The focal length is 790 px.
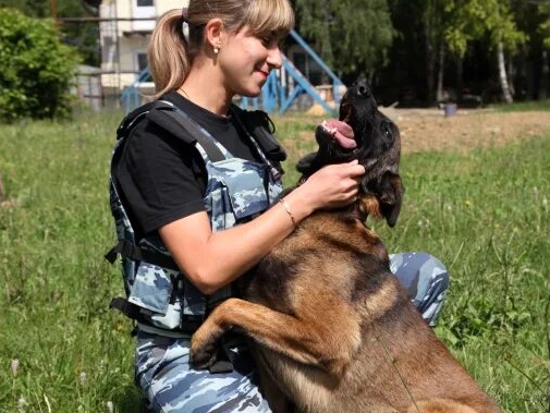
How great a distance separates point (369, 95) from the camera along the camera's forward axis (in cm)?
292

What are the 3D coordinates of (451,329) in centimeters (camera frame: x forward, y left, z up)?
(393, -89, -62)

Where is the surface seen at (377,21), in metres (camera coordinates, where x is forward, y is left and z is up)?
(37.24, -4.83, 8.71)

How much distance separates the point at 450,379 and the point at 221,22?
4.83 feet

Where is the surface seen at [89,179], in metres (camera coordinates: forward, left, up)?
(8.31, 1.90, 0.28)

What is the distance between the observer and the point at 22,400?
324 centimetres

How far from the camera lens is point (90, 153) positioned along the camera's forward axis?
33.6 ft

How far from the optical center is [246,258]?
2.59 m

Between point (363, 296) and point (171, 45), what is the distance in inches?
45.7

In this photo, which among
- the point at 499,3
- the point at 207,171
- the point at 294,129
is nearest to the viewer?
the point at 207,171

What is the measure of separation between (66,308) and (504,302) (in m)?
2.27

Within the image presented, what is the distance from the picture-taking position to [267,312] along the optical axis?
102 inches

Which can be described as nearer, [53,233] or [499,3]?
[53,233]

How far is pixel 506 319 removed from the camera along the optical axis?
12.9 feet

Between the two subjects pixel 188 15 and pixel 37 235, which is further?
pixel 37 235

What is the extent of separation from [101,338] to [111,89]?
34.5 metres

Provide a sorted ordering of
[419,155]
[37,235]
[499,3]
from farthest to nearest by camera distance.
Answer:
[499,3] > [419,155] > [37,235]

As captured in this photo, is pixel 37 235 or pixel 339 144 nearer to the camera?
pixel 339 144

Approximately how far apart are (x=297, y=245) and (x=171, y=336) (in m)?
0.55

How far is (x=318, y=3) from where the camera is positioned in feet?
123

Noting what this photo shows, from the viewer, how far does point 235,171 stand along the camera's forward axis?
2.79 m

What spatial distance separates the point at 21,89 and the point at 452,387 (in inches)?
668

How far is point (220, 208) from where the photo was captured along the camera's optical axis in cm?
278
